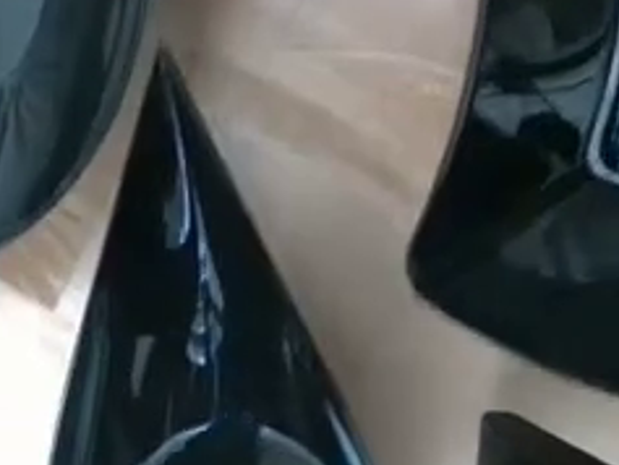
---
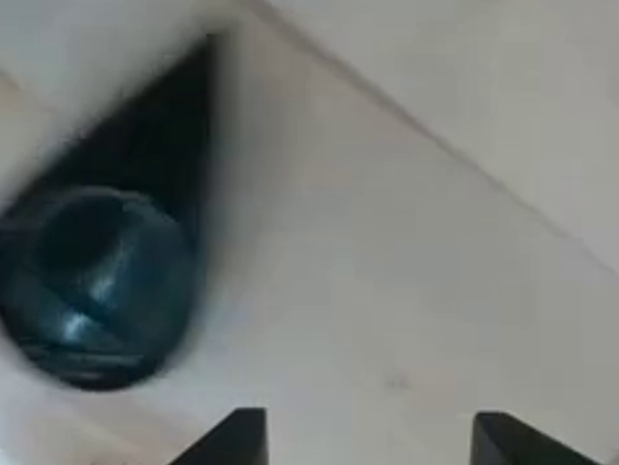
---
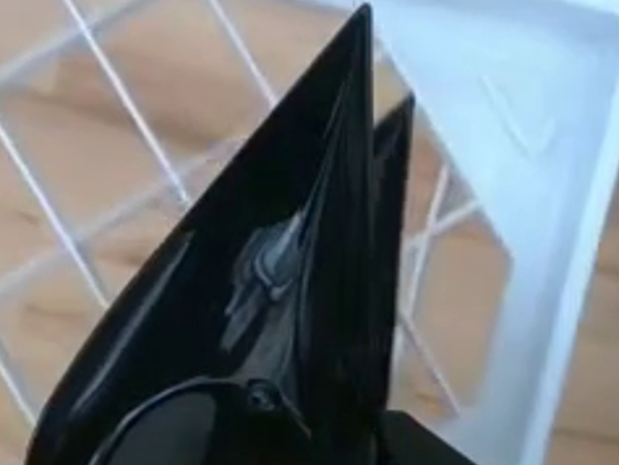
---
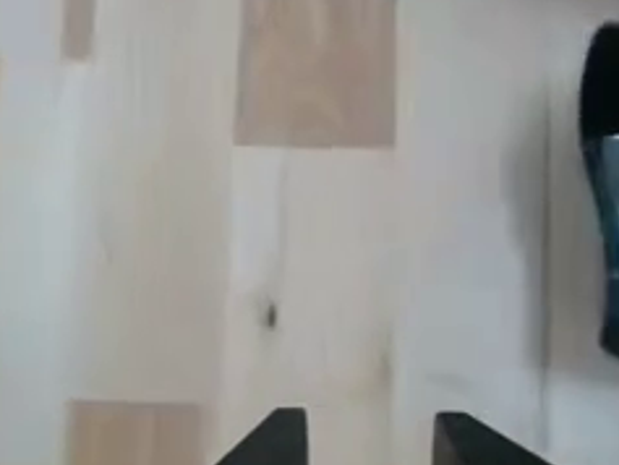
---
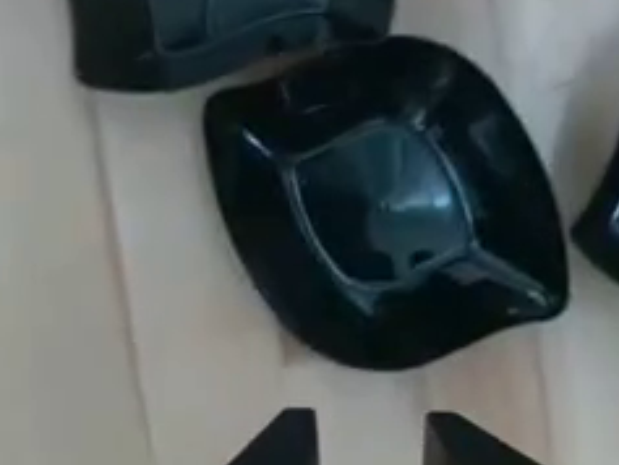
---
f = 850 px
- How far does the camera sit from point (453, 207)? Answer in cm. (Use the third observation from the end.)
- Point (453, 207) sits about 18.0 centimeters away.
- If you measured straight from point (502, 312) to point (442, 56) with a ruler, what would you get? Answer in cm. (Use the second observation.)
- Just about 5.8 centimeters.
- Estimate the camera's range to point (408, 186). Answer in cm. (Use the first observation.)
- Somewhere near 11.1 centimeters.
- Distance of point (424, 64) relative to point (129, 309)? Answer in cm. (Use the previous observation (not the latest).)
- Straight line: 11.2 centimeters.
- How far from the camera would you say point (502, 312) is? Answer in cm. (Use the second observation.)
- It's about 18.7 centimeters away.
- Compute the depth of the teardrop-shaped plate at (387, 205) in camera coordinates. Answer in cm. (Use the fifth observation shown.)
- It's about 24.4 centimeters away.
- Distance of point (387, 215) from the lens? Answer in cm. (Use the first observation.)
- 11.2 centimeters, roughly.
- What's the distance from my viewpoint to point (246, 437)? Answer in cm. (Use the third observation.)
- Somewhere near 11.5 centimeters.
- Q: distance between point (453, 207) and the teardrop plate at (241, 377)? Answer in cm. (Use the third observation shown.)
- approx 7.8 centimeters
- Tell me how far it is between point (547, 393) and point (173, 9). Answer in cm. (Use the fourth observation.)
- They're about 15.7 centimeters apart.
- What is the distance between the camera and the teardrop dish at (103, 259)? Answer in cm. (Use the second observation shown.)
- 18.2 centimeters.
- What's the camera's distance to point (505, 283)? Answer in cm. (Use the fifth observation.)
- The camera is 24.4 centimeters from point (505, 283).
